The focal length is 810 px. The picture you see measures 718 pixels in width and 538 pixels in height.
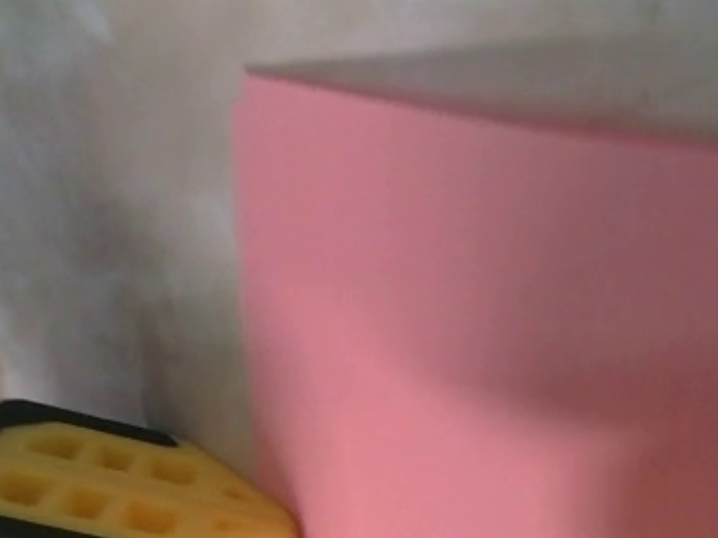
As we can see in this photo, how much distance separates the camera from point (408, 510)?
0.428 feet

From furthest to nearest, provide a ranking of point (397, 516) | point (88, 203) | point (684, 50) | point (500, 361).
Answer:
point (88, 203), point (397, 516), point (500, 361), point (684, 50)

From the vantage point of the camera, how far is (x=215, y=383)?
161mm

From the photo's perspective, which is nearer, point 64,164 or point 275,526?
point 275,526

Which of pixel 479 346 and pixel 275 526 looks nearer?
pixel 479 346

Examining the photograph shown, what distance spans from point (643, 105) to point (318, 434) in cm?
8.1

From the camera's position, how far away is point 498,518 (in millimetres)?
117

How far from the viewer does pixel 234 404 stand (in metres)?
0.158

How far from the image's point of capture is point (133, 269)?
0.570ft

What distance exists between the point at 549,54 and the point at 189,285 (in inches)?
3.53

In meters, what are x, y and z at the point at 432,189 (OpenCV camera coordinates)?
(0.010, -0.011, 0.113)

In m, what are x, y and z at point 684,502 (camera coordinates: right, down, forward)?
(0.040, 0.029, 0.096)

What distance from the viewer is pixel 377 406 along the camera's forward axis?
0.427 feet

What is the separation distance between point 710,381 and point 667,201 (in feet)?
0.070

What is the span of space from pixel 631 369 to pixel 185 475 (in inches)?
3.85

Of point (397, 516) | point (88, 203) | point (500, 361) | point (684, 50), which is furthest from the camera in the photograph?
point (88, 203)

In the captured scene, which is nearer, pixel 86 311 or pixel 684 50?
pixel 684 50

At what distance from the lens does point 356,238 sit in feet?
0.411

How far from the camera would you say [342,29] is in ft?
0.388

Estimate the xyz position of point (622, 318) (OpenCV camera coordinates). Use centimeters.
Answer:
(3.2, 0.6, 9.7)

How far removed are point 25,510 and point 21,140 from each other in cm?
9.7

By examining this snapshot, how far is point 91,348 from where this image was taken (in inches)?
7.70
